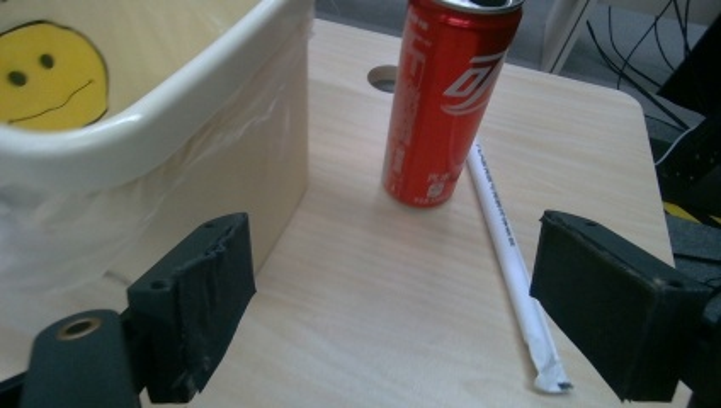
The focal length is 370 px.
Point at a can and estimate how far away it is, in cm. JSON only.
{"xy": [459, 31], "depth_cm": 17.1}
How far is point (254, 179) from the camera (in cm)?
18.7
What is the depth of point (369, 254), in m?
0.25
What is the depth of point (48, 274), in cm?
13.8
